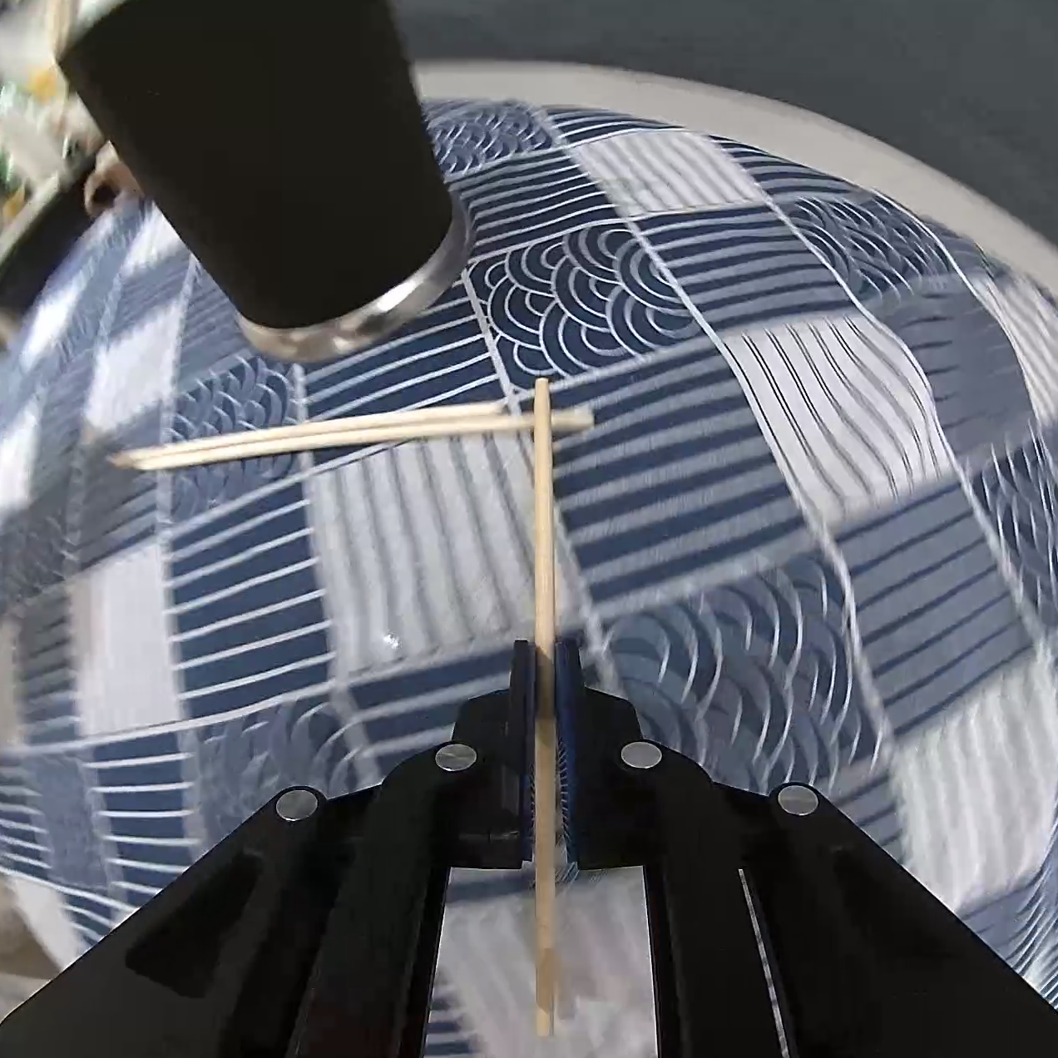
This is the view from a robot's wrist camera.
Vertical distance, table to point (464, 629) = 0 cm
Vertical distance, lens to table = 14 cm
